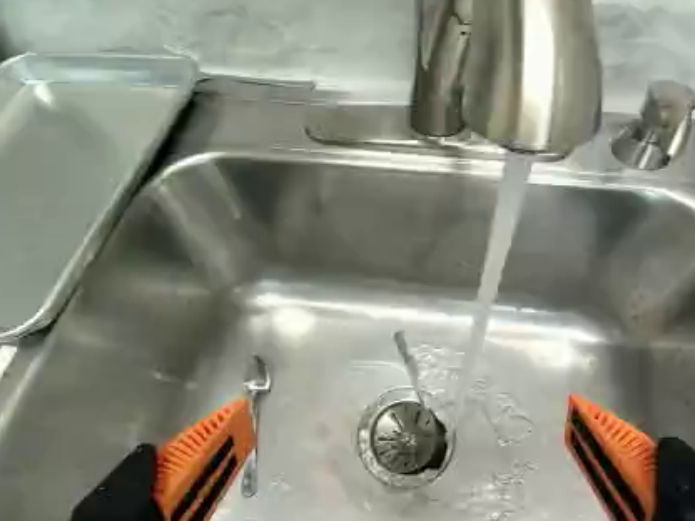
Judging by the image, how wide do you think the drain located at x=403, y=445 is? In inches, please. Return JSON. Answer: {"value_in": 4.3}
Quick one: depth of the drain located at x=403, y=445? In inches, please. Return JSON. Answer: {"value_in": 18.6}
